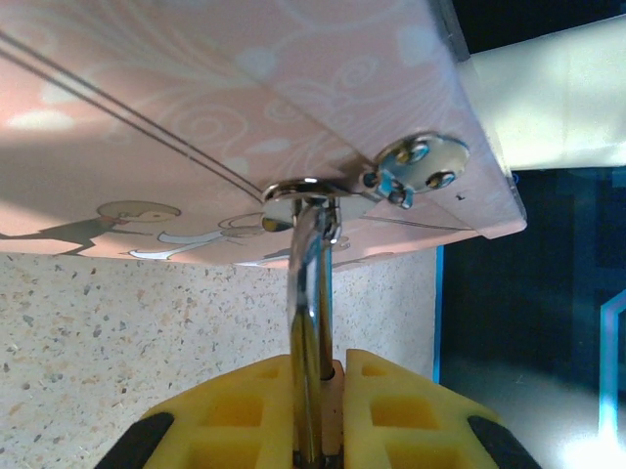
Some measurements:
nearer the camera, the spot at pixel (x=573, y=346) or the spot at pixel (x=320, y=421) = The spot at pixel (x=320, y=421).
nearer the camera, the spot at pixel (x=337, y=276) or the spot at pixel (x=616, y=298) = The spot at pixel (x=337, y=276).
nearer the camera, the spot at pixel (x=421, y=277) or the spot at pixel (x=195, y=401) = The spot at pixel (x=195, y=401).
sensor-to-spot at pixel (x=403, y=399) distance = 2.7 inches.
